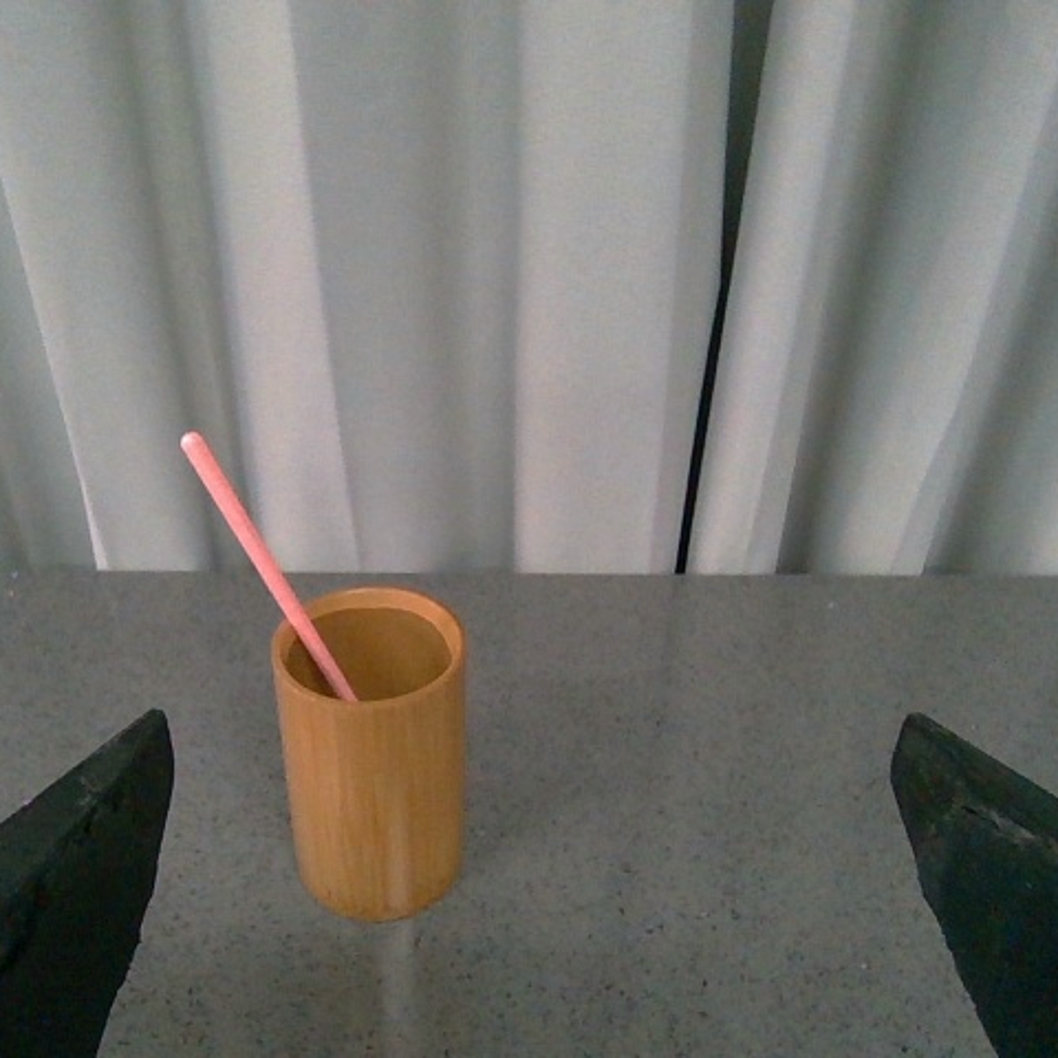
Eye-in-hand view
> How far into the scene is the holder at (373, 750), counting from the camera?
33.5 cm
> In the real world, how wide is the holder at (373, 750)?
7.3 cm
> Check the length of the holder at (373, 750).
14.6 cm
